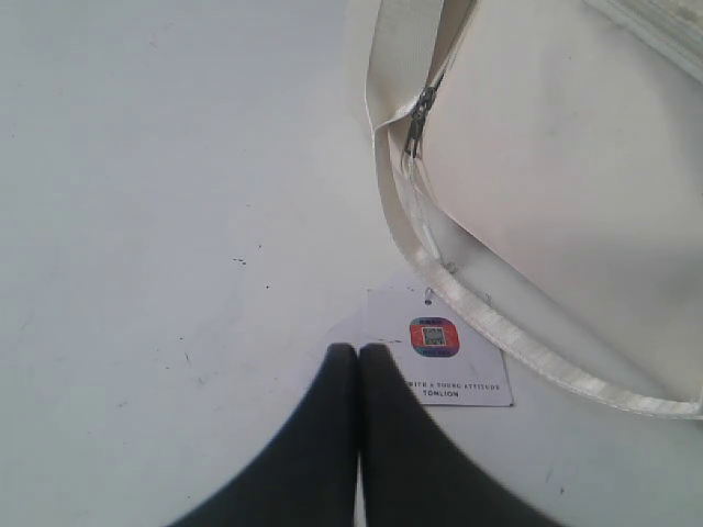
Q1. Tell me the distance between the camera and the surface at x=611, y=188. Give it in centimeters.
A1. 22.1 cm

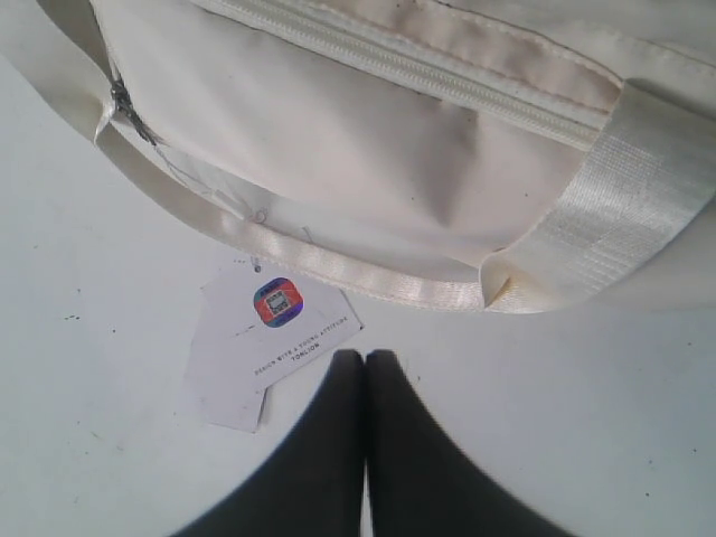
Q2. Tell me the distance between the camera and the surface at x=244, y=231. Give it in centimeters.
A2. 32.0 cm

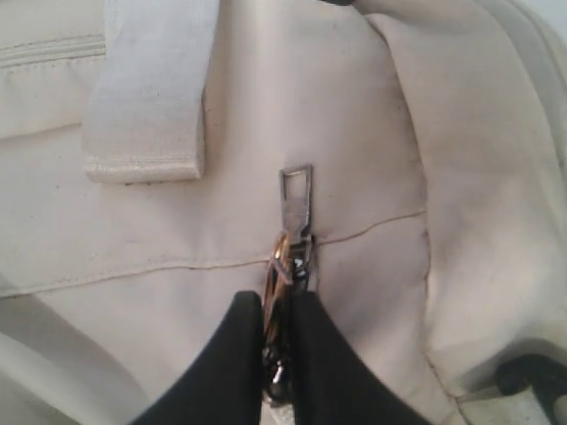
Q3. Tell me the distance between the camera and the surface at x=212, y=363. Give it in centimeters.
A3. 8.5 cm

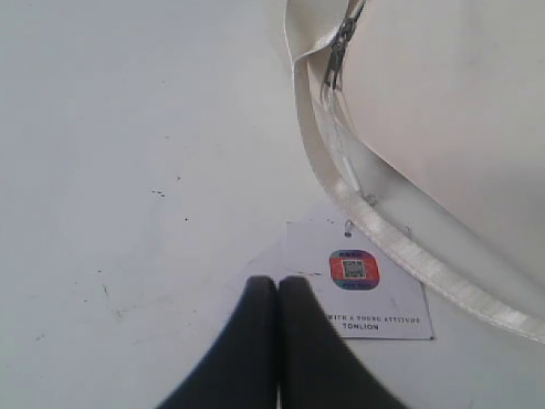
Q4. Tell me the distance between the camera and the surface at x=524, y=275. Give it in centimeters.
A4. 28.9 cm

